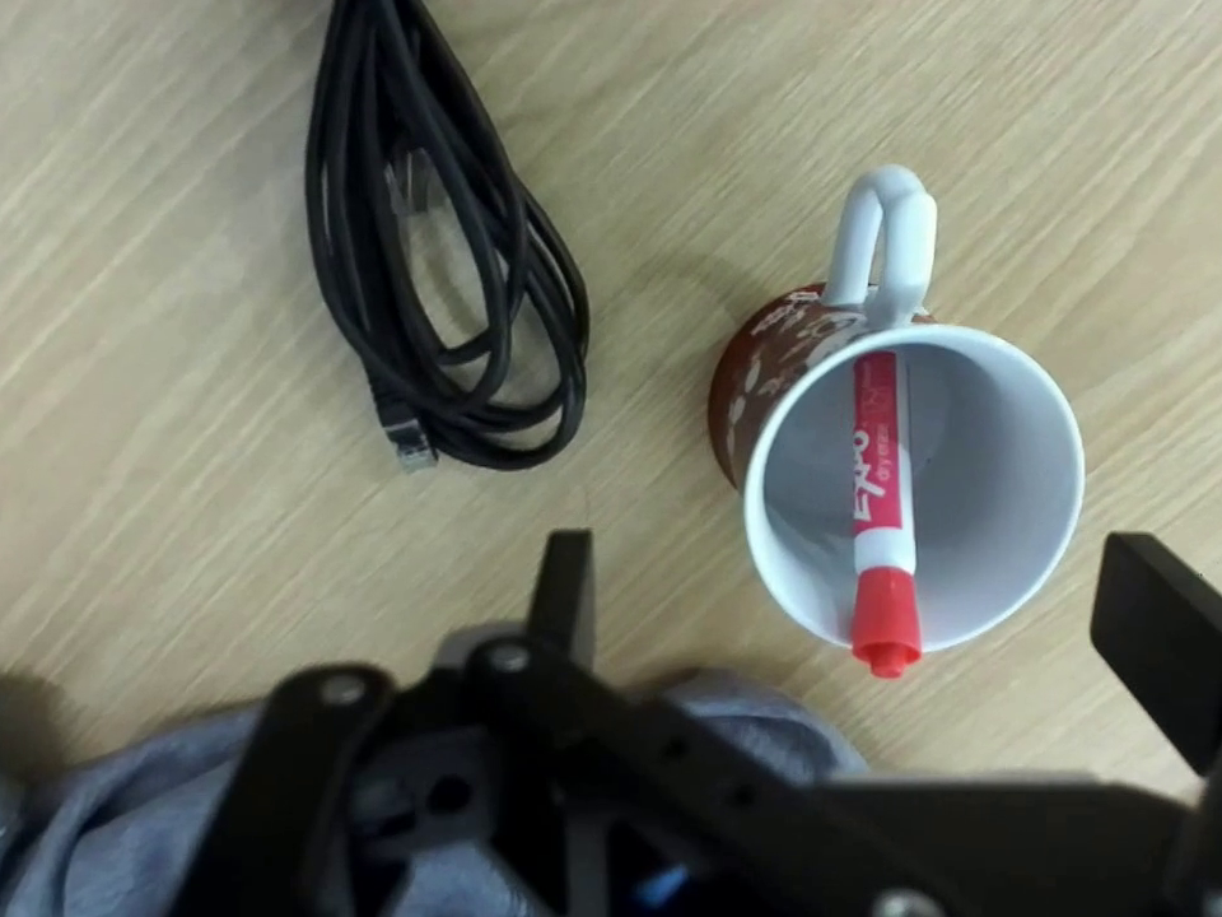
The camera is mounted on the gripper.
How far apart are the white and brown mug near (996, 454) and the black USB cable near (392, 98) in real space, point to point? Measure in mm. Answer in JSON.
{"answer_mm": 203}
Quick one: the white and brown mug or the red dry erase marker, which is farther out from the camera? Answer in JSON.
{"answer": "white and brown mug"}
